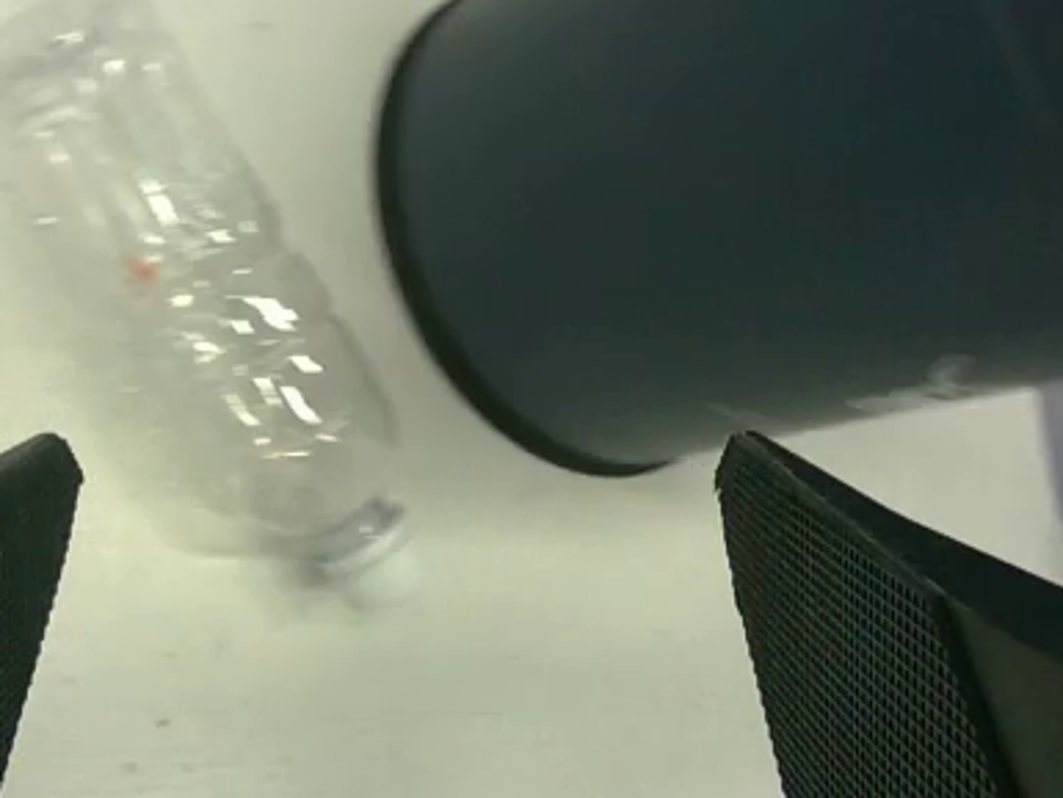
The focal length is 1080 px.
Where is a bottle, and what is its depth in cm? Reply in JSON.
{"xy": [255, 393], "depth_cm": 33.0}
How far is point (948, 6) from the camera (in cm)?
25.2
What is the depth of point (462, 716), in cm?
40.0
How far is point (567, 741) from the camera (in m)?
0.43
